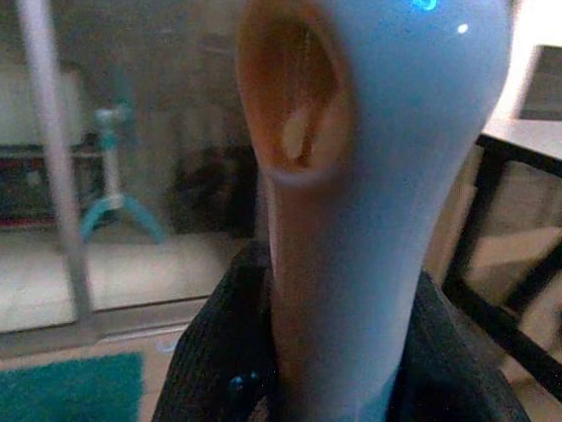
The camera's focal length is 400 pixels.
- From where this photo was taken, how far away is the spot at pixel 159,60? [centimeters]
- About 82.6 cm.
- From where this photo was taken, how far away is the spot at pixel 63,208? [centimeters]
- About 80.6 cm.
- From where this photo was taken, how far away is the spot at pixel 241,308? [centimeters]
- About 6.4 cm.
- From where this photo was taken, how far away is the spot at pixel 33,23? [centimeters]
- About 65.6 cm.
